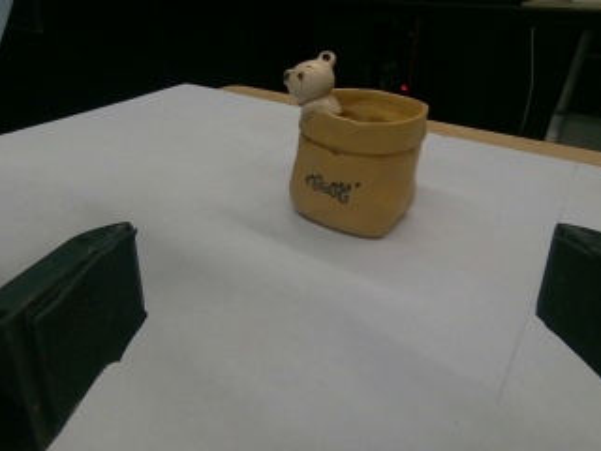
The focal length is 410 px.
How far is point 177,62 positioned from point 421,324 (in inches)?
55.76

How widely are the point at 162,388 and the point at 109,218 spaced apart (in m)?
0.155

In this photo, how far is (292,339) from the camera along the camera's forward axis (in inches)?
7.59

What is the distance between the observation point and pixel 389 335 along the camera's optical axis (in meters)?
0.194

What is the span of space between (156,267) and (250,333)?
0.079 metres

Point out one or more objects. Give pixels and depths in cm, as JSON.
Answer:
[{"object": "tan sack-shaped pot", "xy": [357, 160], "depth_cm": 23.5}]

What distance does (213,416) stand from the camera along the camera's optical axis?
0.525 feet

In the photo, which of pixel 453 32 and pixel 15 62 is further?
pixel 453 32

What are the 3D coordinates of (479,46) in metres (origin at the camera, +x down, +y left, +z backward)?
(-0.676, -0.677, -1.522)

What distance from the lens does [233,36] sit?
1416 mm

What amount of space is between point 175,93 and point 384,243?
424mm

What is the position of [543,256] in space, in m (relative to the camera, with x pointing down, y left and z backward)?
(0.019, -0.148, -0.245)

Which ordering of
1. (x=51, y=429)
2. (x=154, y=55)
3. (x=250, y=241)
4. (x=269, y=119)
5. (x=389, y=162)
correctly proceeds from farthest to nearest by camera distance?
(x=154, y=55), (x=269, y=119), (x=250, y=241), (x=389, y=162), (x=51, y=429)

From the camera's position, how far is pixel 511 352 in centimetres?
18.4

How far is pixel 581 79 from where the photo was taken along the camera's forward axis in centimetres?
138.0

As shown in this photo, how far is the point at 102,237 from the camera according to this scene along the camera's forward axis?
8.0 centimetres

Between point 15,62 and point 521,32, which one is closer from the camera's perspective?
point 15,62

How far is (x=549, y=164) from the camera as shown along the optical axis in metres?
0.357
